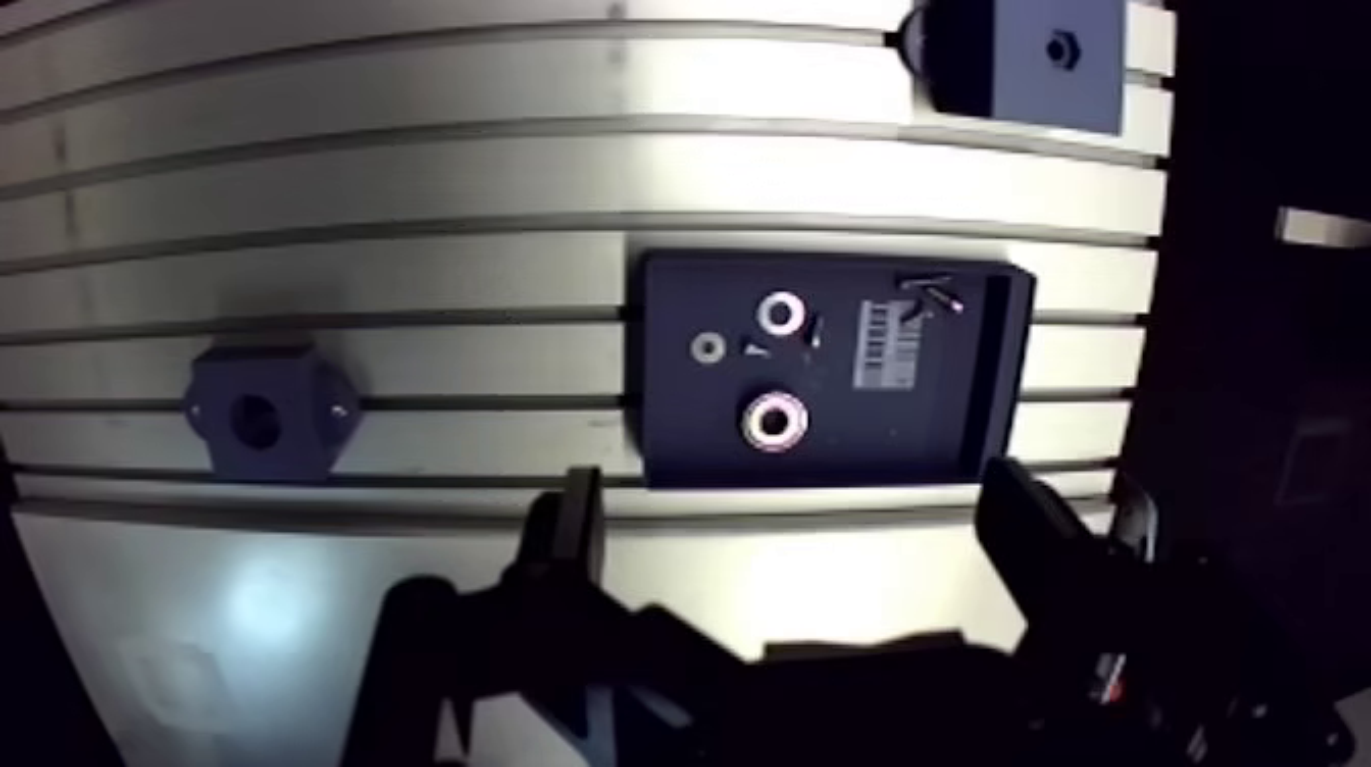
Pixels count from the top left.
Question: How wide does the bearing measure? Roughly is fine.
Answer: around 4 centimeters

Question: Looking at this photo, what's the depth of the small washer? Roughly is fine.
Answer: around 42 centimeters

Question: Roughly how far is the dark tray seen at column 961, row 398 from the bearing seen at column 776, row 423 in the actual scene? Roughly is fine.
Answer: around 11 centimeters

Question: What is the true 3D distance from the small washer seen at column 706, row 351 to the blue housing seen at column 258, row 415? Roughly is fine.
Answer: around 26 centimeters

